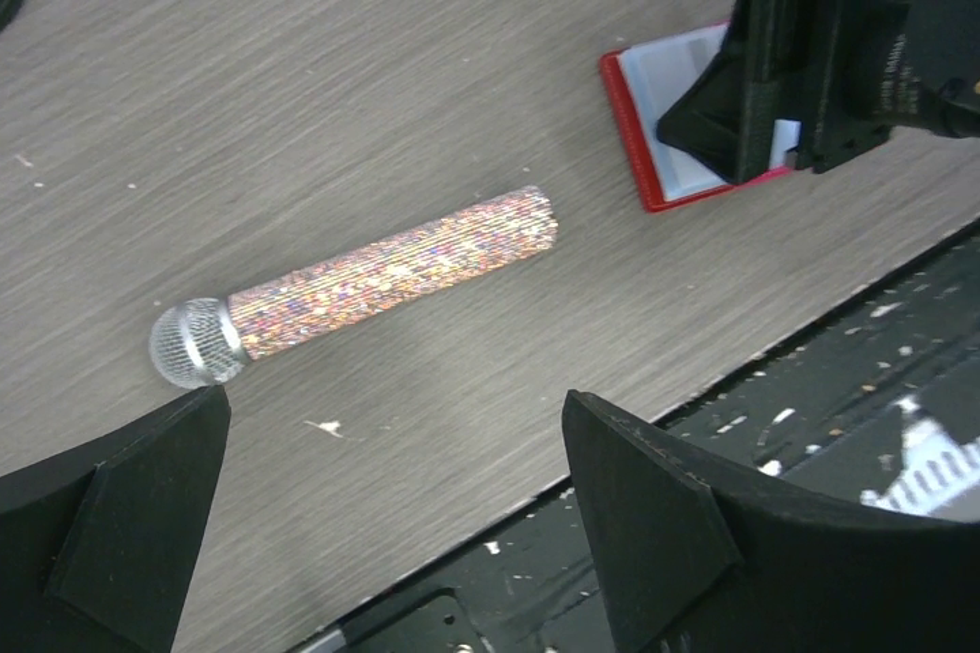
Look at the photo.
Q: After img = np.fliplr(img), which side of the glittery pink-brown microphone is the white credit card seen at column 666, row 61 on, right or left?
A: left
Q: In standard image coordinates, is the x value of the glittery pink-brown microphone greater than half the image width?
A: no
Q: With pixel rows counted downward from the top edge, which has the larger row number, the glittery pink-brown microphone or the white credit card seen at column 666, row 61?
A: the glittery pink-brown microphone
